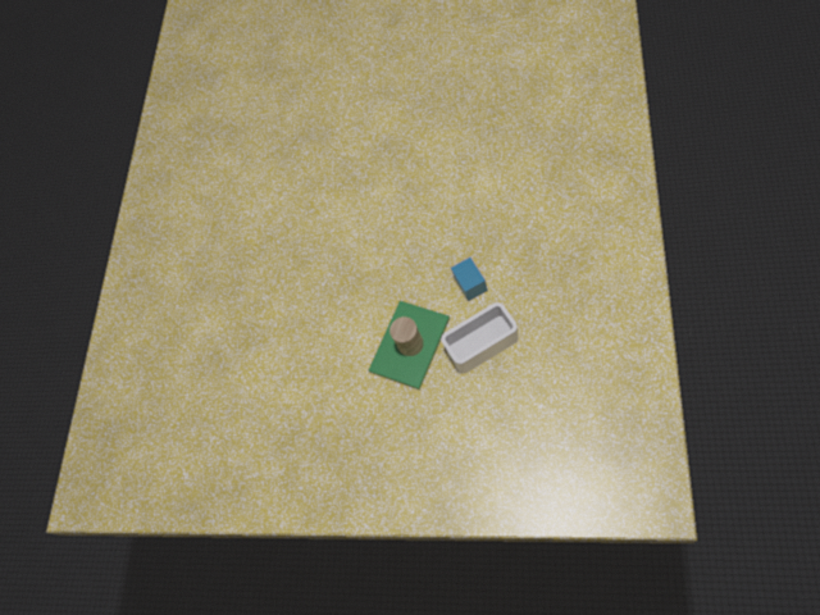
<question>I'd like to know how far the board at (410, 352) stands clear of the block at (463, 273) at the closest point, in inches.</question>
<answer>1.2</answer>
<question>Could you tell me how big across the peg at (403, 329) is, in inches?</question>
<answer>1.3</answer>
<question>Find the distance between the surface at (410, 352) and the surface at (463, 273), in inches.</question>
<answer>4.7</answer>
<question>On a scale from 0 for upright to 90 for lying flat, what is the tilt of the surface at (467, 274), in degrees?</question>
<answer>90</answer>
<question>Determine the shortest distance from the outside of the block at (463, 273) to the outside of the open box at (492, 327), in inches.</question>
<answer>1.4</answer>
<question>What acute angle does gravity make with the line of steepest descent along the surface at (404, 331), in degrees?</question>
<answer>90</answer>
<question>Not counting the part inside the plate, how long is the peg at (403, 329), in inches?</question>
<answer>1.9</answer>
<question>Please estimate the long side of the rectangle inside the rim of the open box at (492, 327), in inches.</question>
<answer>3.0</answer>
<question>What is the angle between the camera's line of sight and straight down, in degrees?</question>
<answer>27</answer>
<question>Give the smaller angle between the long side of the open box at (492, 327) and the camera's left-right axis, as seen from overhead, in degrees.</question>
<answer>29</answer>
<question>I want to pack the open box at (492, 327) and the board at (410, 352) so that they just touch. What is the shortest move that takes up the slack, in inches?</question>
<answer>0.4</answer>
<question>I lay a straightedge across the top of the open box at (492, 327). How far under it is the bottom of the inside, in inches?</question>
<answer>1.2</answer>
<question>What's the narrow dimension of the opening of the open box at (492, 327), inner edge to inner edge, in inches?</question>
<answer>1.4</answer>
